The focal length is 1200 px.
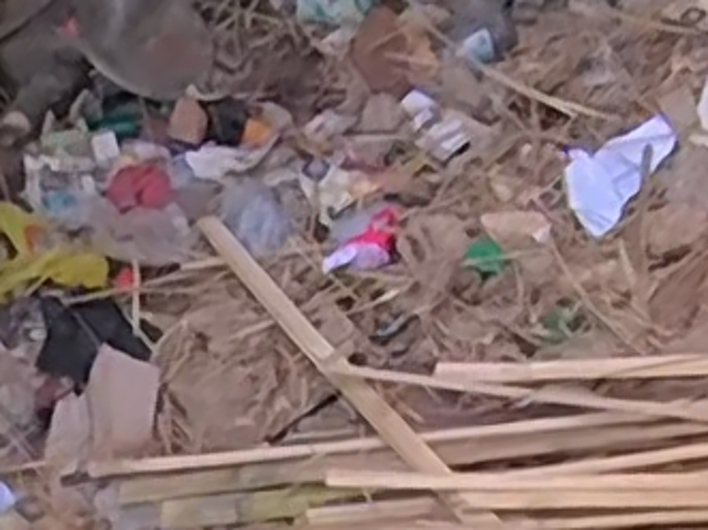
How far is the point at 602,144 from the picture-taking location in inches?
51.86

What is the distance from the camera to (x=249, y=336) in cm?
114.9

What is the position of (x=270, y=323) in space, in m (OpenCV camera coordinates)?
(-0.079, 0.058, 1.147)

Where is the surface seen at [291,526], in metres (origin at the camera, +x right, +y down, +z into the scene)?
(-0.051, 0.217, 0.971)

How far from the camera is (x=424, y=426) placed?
102.8 cm

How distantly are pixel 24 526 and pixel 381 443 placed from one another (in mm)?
316

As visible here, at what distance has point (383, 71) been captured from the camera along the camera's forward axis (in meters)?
1.426

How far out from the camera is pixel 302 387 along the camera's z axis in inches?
43.72

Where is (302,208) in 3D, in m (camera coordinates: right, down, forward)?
(-0.053, -0.056, 1.273)

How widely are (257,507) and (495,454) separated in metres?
0.205

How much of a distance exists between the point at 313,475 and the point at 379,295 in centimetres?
23.0

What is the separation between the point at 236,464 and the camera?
39.84 inches

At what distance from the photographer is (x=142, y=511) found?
3.296ft

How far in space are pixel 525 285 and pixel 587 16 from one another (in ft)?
1.653

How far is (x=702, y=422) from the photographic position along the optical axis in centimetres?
99.0

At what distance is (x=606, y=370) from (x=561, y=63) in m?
0.456

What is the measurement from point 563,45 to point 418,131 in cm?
21.3

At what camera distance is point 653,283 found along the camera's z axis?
1.156 metres
